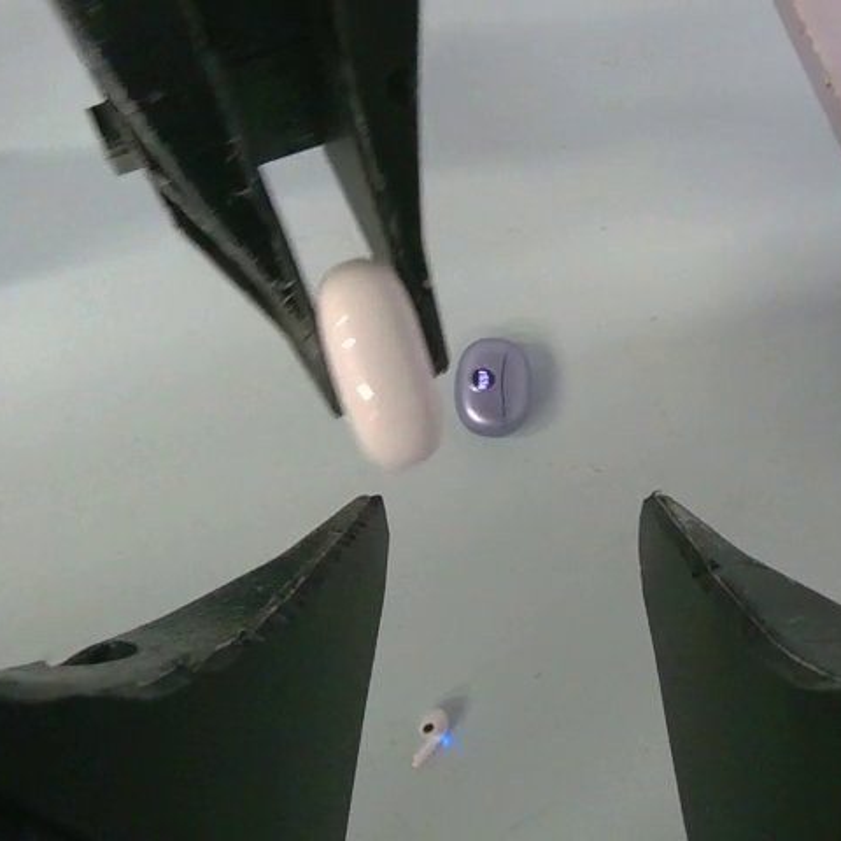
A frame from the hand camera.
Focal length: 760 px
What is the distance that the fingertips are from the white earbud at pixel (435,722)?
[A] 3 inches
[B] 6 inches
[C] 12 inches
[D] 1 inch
C
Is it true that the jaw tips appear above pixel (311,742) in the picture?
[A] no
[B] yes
B
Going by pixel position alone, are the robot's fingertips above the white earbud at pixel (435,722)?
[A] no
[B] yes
B
